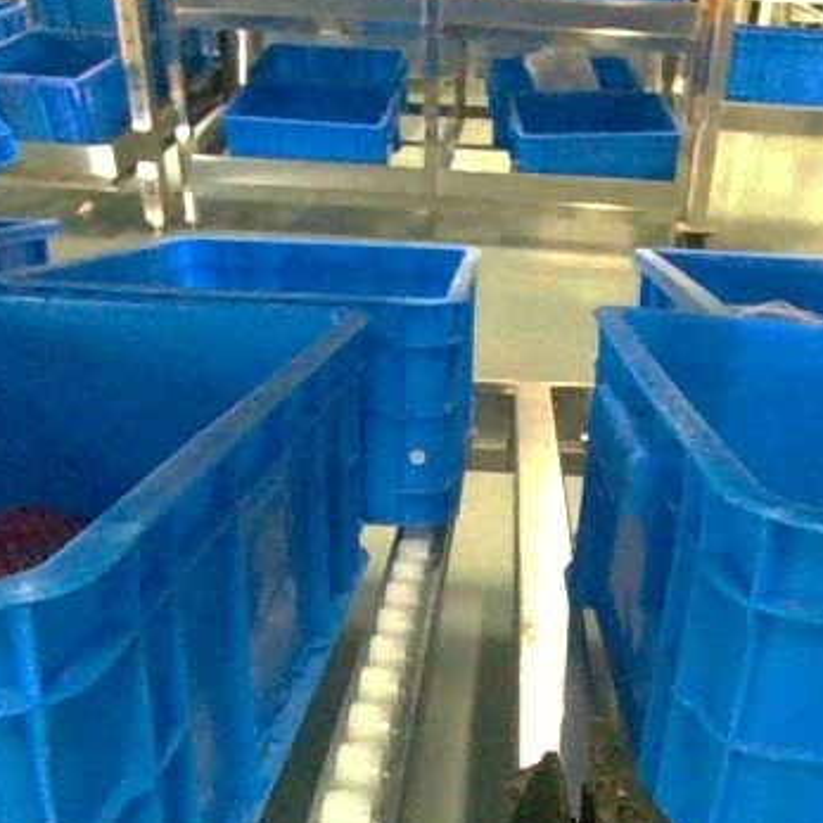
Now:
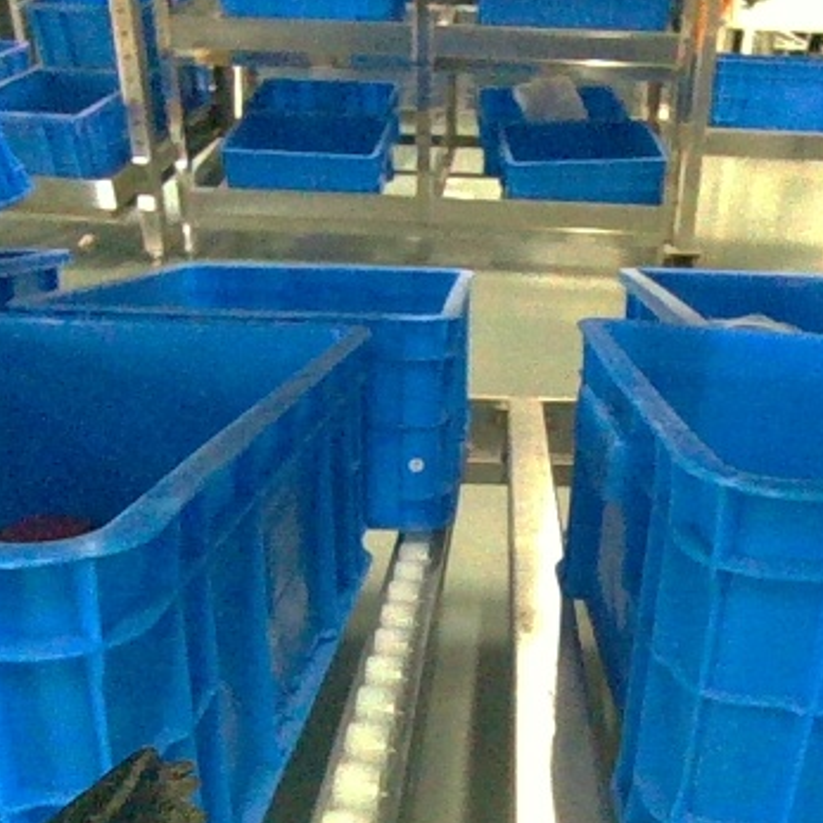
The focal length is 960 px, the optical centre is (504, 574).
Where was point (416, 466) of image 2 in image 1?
[417, 458]
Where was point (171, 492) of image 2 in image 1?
[130, 515]
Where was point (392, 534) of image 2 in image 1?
[391, 530]
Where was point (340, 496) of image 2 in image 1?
[334, 493]
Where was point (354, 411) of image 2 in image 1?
[351, 402]
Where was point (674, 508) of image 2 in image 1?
[706, 535]
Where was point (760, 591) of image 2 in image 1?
[803, 636]
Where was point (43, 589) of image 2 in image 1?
out of view
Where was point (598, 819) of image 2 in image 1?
out of view
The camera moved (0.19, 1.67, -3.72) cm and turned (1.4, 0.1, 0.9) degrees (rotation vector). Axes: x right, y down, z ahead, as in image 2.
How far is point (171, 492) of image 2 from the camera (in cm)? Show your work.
Same point in image 1: (130, 515)
Lens distortion: small
Without the rotation = (130, 515) rotated by (-1.4, -0.1, -0.9) degrees = (128, 544)
Shift in y = 544 - 492 = 52 px
Pixels from centre = 544 - 574 = -30 px
Depth = (focal length * move down - pixels from centre * move ahead) / shift = (960 * 1.67 - (-30) * (-3.72)) / 52 = (1603.2 - 111.6) / 52 = 1491.6 / 52 = 28.7 cm
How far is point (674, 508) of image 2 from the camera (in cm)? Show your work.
Same point in image 1: (706, 535)
Lens distortion: small
Without the rotation = (706, 535) rotated by (-1.4, -0.1, -0.9) degrees = (704, 555)
Shift in y = 555 - 508 = 47 px
Pixels from centre = 555 - 574 = -19 px
Depth = (focal length * move down - pixels from centre * move ahead) / shift = (960 * 1.67 - (-19) * (-3.72)) / 47 = (1603.2 - 70.68) / 47 = 1532.52 / 47 = 32.6 cm
